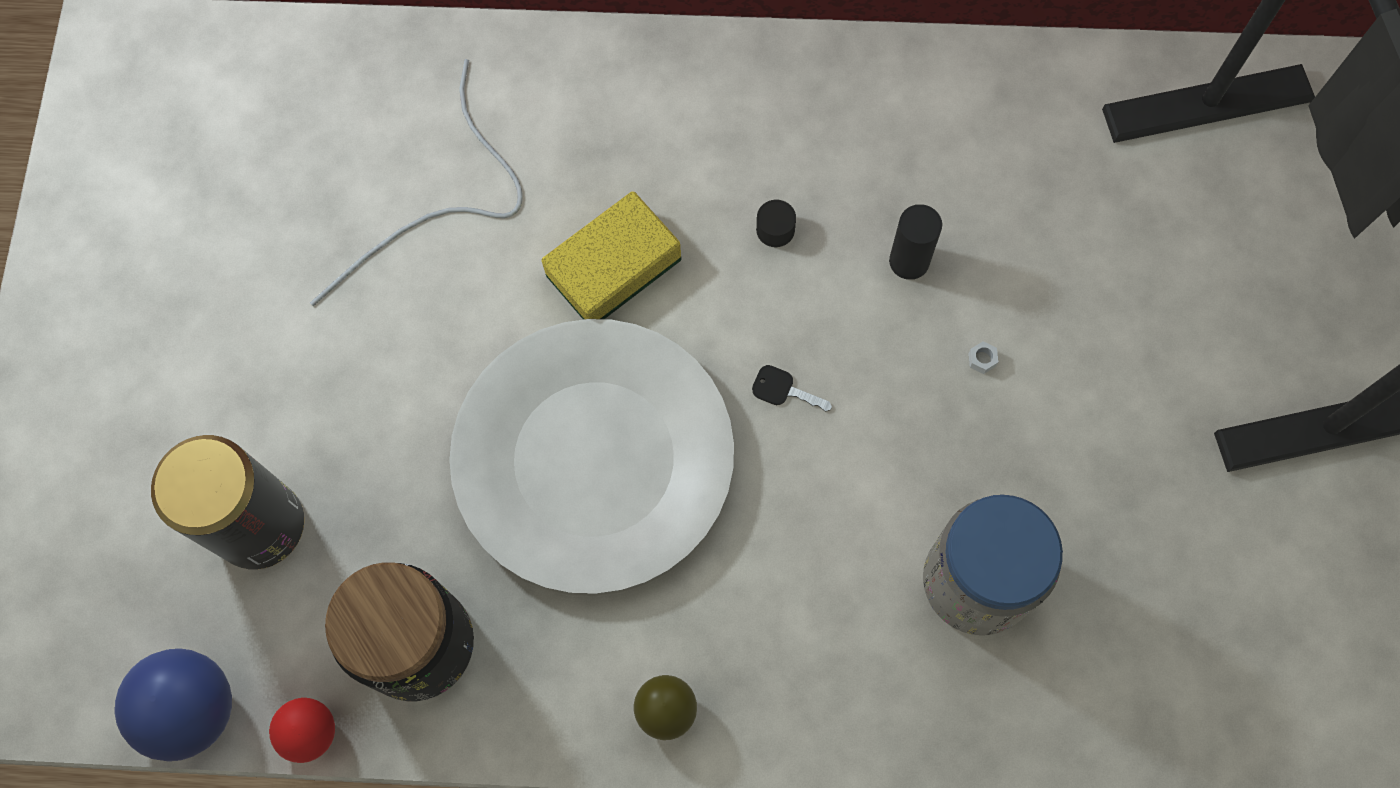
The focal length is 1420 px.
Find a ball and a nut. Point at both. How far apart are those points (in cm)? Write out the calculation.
Ball: at (302, 730), depth ≈ 93.2 cm
Nut: at (984, 349), depth ≈ 104.3 cm
Difference across the image ≈ 53.5 cm
Depth difference = 104.3 − 93.2 = 11.1 cm
Distance = √(difference across the image² + depth difference²) = √(53.5² + 11.1²) = 54.6 cm
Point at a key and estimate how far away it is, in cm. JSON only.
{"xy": [782, 388], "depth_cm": 104.0}
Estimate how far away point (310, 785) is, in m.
1.74
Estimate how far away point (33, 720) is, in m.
0.98
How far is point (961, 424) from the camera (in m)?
1.03
